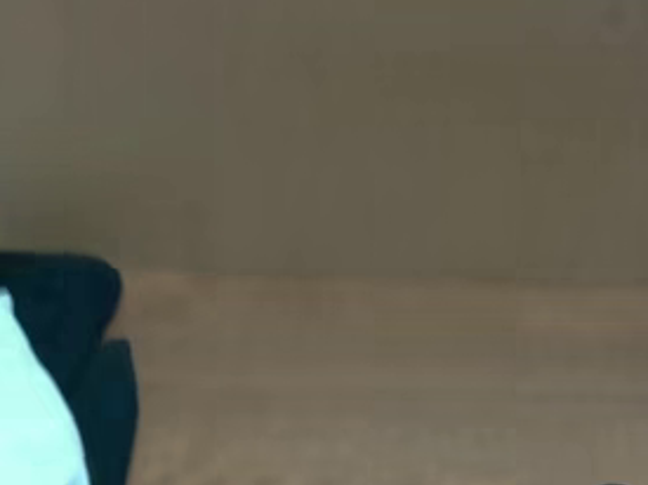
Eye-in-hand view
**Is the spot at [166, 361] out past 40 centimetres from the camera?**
Yes

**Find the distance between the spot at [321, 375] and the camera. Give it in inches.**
21.7

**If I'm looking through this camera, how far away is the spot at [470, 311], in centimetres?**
64.4

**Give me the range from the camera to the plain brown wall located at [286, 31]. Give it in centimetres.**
56.6

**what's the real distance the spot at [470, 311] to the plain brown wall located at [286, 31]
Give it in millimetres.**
268

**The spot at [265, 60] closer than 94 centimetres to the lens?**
Yes

